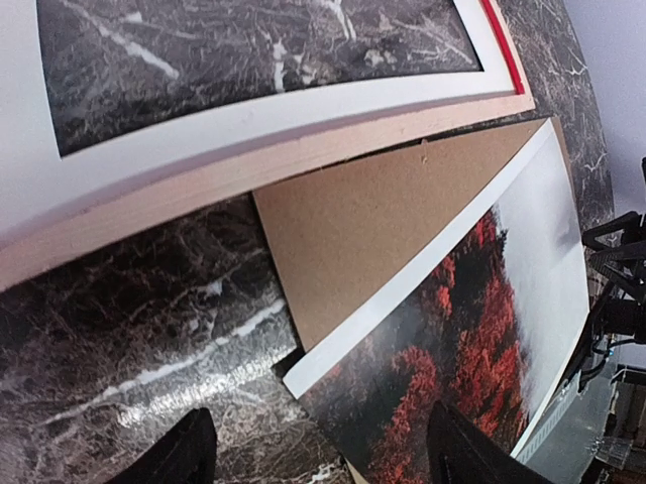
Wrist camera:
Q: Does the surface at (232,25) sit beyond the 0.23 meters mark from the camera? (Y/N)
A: N
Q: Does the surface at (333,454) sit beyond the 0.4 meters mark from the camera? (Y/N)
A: N
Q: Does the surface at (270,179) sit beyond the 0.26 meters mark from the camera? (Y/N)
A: N
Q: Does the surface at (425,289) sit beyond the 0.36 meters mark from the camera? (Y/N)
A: N
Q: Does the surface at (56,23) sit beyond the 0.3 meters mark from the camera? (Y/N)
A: N
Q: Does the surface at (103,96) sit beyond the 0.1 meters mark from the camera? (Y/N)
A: Y
